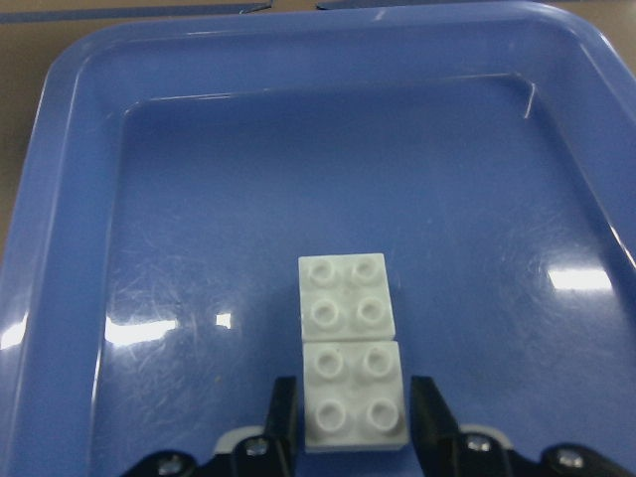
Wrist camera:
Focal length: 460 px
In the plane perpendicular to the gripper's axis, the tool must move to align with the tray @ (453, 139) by 5.5 centimetres right and 9.9 centimetres up.
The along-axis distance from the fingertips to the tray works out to 8.4 centimetres.
